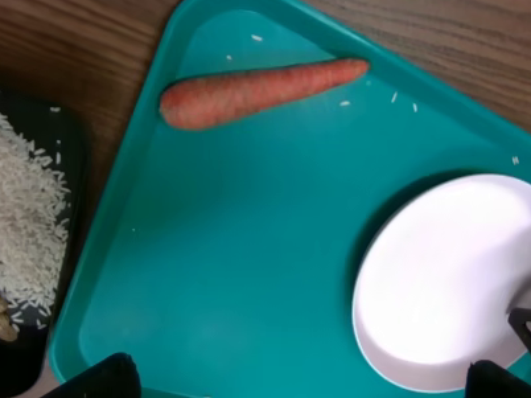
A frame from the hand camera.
measured fingertip distance to the orange carrot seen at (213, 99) (millimeters): 186
